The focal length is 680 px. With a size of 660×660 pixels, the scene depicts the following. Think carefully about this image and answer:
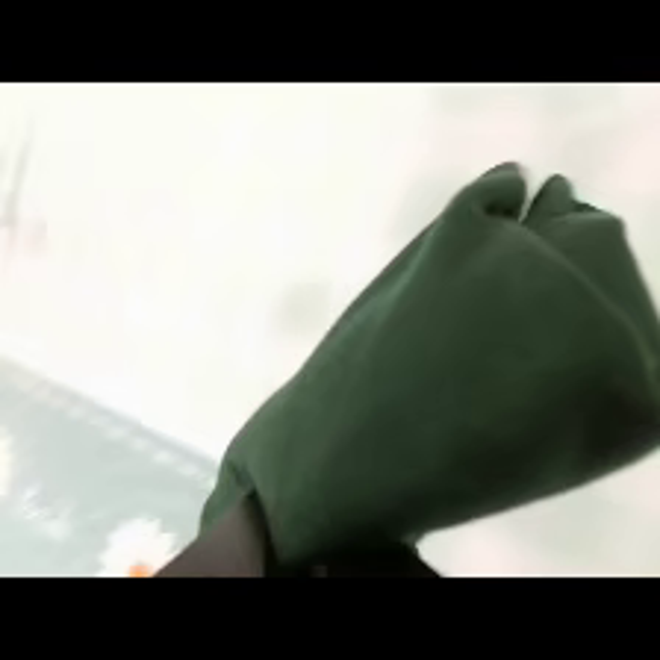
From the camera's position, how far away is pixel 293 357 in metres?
0.514

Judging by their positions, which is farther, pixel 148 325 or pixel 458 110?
pixel 148 325

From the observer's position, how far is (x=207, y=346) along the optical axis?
57.8 centimetres

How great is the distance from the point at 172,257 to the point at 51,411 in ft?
0.779

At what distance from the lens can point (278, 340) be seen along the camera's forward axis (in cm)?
52.5

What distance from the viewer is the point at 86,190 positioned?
2.347 ft

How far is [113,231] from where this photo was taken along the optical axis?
679 millimetres

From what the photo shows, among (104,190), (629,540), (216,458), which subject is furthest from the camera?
(104,190)

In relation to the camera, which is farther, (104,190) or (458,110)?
(104,190)

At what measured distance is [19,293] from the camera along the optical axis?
2.597 ft

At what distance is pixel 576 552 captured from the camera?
1.238 feet

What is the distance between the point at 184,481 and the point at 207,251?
0.657 ft

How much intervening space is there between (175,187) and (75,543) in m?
0.365

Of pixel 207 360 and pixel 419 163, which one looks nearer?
pixel 419 163

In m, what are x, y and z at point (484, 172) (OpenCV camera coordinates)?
(0.123, -0.121, 0.419)

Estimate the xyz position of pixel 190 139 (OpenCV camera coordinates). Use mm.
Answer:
(-87, -205, 608)

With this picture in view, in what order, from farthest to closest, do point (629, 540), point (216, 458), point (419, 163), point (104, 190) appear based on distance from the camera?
point (104, 190) > point (216, 458) > point (419, 163) > point (629, 540)

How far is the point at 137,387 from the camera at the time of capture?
0.636 meters

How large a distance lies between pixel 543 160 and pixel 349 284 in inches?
5.93

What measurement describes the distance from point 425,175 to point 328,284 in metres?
0.103

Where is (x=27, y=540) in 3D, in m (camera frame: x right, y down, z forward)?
(-0.280, 0.188, 0.735)

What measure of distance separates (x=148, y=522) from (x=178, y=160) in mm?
331

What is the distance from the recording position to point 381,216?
46.8 centimetres
